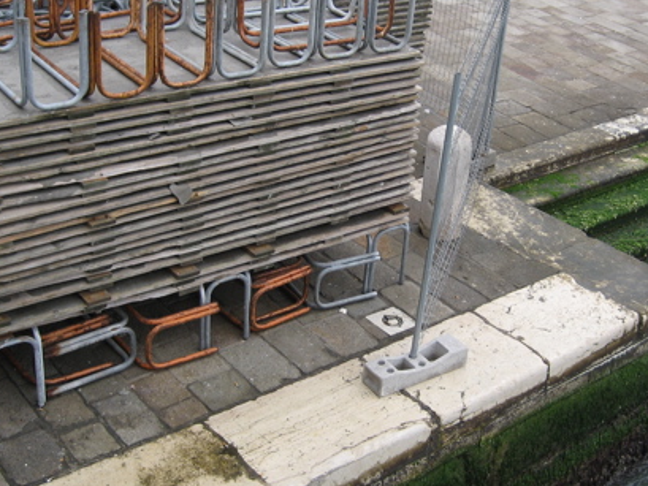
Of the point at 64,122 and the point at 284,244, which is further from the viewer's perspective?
the point at 284,244

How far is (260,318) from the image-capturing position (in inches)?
232

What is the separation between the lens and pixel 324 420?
16.6 ft

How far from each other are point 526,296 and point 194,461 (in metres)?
2.43

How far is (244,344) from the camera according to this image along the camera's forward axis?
5669 millimetres

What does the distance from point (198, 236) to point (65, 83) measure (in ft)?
3.31

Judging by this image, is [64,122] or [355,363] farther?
[355,363]

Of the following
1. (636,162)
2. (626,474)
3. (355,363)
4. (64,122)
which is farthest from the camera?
(636,162)

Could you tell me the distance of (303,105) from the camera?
534 centimetres

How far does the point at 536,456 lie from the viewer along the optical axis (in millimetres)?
5902

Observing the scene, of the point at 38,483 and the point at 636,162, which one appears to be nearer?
the point at 38,483

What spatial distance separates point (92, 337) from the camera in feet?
16.9

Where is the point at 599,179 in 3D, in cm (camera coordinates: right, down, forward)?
(217, -50, 816)

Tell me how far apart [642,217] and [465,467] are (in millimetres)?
3514

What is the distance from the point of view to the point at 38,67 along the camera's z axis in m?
5.03

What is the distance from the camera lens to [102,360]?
5.48 meters

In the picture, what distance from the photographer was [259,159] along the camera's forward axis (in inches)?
207

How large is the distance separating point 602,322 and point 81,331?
9.60 ft

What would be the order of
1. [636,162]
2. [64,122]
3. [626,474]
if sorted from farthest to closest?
[636,162] → [626,474] → [64,122]

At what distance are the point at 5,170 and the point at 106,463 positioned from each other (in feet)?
4.51

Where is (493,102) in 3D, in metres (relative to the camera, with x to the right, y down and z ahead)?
(1.21, -1.01, 7.46)

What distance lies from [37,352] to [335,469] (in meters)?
1.48

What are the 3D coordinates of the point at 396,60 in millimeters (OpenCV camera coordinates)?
(392, -979, 5603)
